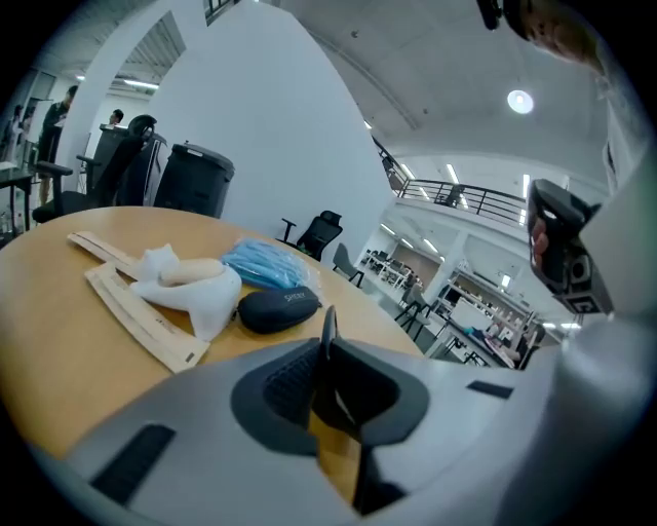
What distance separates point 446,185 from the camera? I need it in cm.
Roughly 355.4 cm from the viewpoint.
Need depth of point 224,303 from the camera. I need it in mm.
The depth is 153 mm.
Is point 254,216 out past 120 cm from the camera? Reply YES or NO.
YES.
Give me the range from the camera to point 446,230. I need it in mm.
Somewhere near 3903 mm.
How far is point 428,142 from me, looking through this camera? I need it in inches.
It's roughly 155.3 in from the lens.
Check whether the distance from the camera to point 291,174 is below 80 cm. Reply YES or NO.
NO.
